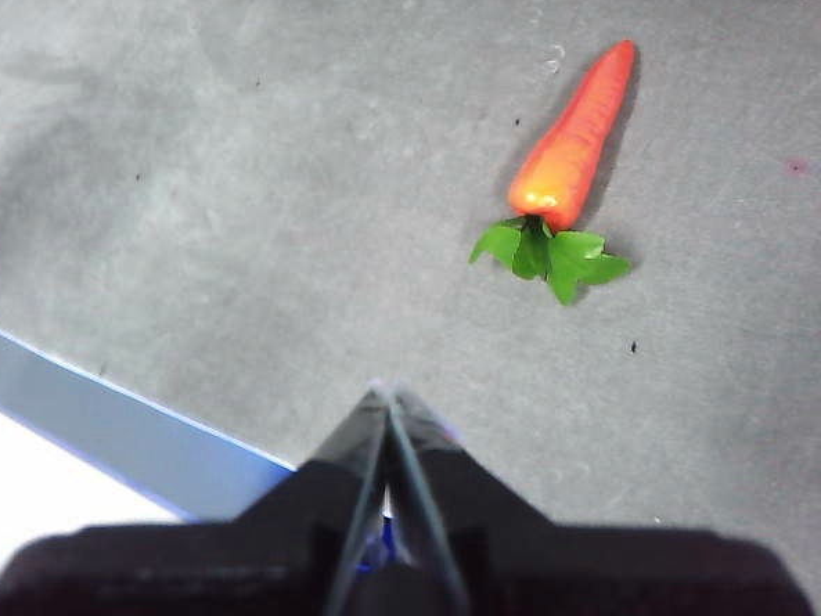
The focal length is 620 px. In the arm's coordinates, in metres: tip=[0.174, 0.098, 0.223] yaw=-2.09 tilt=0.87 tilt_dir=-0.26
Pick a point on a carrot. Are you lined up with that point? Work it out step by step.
Carrot: pixel (551, 186)
Where the gripper would land if lowered straight down: (508, 515)
Error right in the image: about 0.042 m
Error up in the image: about 0.170 m
Image right, in the arm's axes = (cos(yaw), sin(yaw)) = (cos(-2.09), sin(-2.09)) = (-0.496, -0.868)
Image up, in the arm's axes = (-sin(yaw), cos(yaw)) = (0.868, -0.496)
Move = error right * image right + error up * image up = 0.042 * (-0.496, -0.868) + 0.170 * (0.868, -0.496) = (0.127, -0.121) m
New position = tip + move = (0.174, 0.098) + (0.127, -0.121) = (0.301, -0.023) m
Distance to move = sqrt(0.127^2 + (-0.121)^2) = 0.175 m
Lined up (within 0.02 m)? 0.175 >= 0.02, so no
